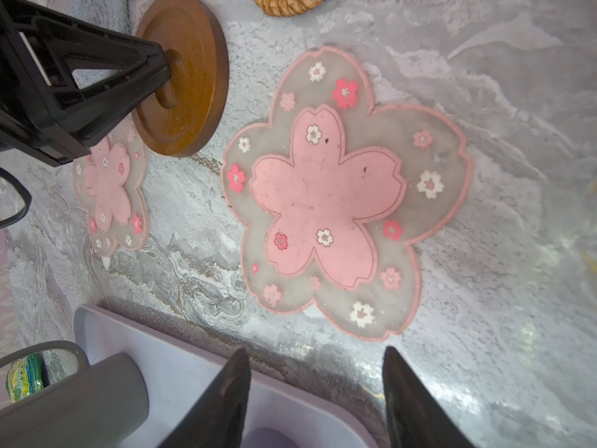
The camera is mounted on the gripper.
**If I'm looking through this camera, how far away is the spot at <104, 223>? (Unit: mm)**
289 mm

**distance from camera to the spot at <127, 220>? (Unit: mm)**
264 mm

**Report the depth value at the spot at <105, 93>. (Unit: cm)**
16.4 cm

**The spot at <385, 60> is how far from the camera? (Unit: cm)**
12.3 cm

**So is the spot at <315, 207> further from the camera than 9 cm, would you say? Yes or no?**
yes

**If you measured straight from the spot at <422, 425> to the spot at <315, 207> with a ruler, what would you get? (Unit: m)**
0.107 m

